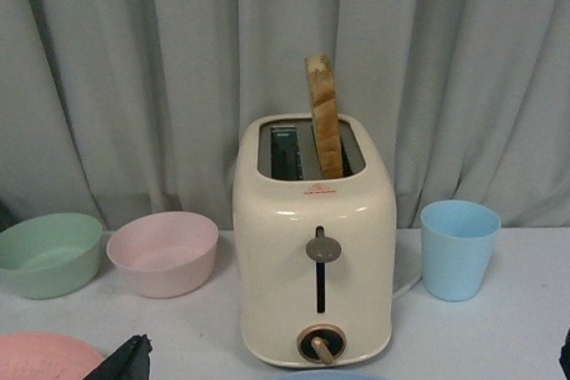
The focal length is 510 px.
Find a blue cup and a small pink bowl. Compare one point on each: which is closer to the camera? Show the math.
Blue cup: pixel (460, 263), depth ~ 46.5 cm
Small pink bowl: pixel (163, 253), depth ~ 57.1 cm
Depths: 46.5 < 57.1
Closer: blue cup
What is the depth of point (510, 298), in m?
0.501
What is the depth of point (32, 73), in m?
0.486
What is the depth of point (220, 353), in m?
0.443
